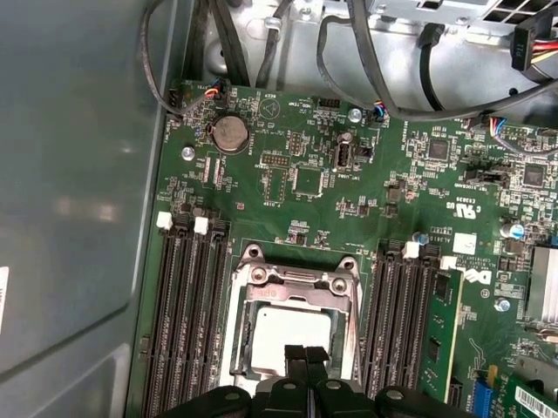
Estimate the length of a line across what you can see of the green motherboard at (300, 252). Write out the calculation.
Physical size ≈ 22.6 cm
Edge pixels: (147, 251), (532, 255)
Apparent size = √((532 − 147)² + (255 − 251)²) = 385 px
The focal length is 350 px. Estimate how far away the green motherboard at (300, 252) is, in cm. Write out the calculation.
Depth = focal length × physical size / apparent size = 350 × 22.6 / 385 = 20.5 cm
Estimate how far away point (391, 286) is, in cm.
19.8
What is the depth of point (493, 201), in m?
0.202
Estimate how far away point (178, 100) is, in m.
0.197
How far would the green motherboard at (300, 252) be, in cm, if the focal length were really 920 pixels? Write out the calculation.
Depth = focal length × physical size / apparent size = 920 × 22.6 / 385 = 54.0 cm
